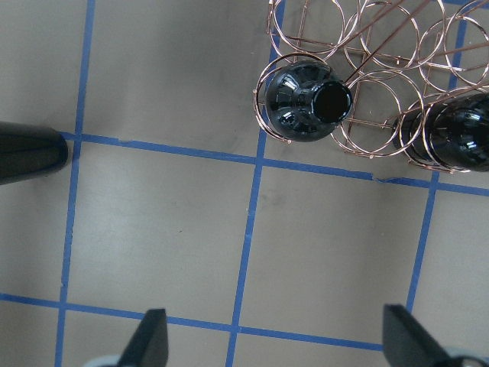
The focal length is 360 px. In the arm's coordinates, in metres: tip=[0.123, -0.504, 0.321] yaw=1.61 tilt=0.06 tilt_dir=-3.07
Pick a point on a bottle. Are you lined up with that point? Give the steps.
Bottle: at (33, 151)
Where the gripper would land: (256, 214)
Gap right in the picture: about -0.252 m
Gap up in the picture: about 0.088 m
Picture right, in the arm's axes = (cos(yaw), sin(yaw)) = (cos(1.61), sin(1.61)) = (-0.039, 0.999)
Picture up, in the arm's axes = (-sin(yaw), cos(yaw)) = (-0.999, -0.039)
Move = gap right * picture right + gap up * picture up = -0.252 * (-0.039, 0.999) + 0.088 * (-0.999, -0.039) = (-0.078, -0.255) m
Goal = tip + move = (0.123, -0.504) + (-0.078, -0.255) = (0.045, -0.759) m
Distance to move = sqrt((-0.078)^2 + (-0.255)^2) = 0.267 m
Lined up (within 0.02 m)? 0.267 >= 0.02, so no
